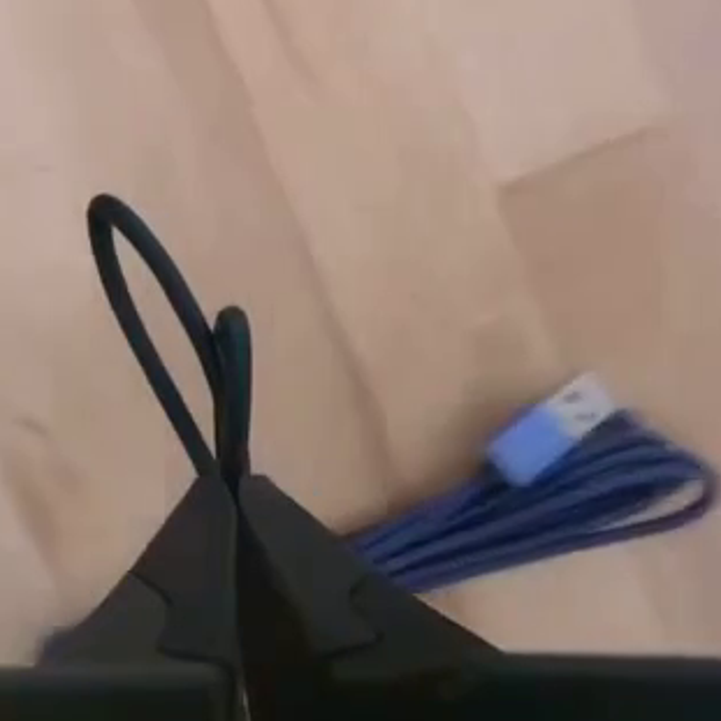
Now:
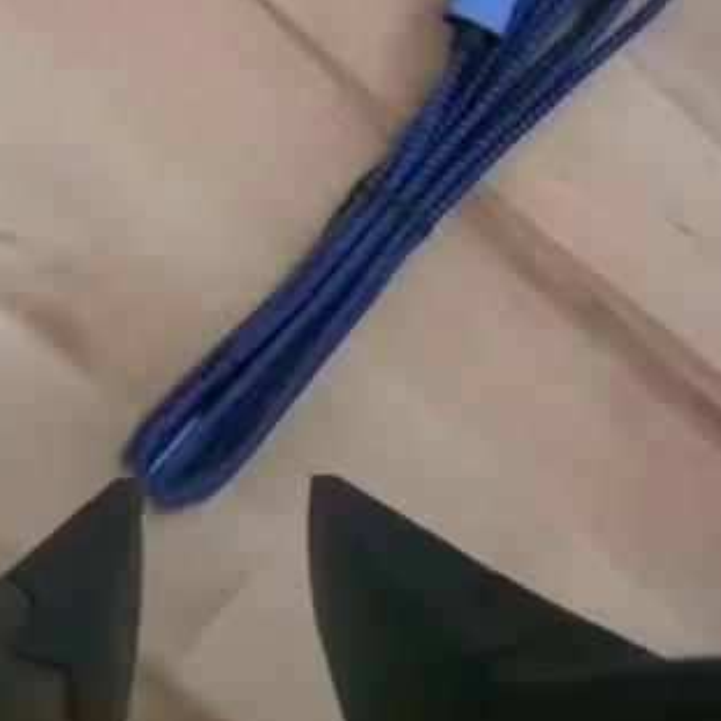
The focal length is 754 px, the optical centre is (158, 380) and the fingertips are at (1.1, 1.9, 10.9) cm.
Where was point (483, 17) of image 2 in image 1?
[511, 465]
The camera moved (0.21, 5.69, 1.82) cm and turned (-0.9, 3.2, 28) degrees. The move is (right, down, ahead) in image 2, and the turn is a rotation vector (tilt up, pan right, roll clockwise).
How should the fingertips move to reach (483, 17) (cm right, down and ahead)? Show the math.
Same point in image 1: (511, 465)
Lens distortion: small
With the camera's turn undone = (511, 465) rotated by (0.9, -3.2, -28) degrees = (458, 290)
Disparity in y = 290 - 17 = 273 px
Pixels from centre = 290 - 380 = -90 px
Depth = (focal length * move down - pixels from centre * move ahead) / disparity = (754 * 5.69 - (-90) * 1.82) / 273 = (4290.26 - (-163.8)) / 273 = 4454.06 / 273 = 16.3 cm
Right of the camera = (x - centre x) * depth / focal length = (483 - 158) * 16.3 / 754 = 7.0 cm
Down from the camera = (y - centre y) * depth / focal length = (17 - 380) * 16.3 / 754 = -7.8 cm
From the fingertips = (right, down, depth) - fingertips = (7.0, -7.8, 16.3) - (1.1, 1.9, 10.9) = (5.9, -9.7, 5.4) cm
Between the fingers? no
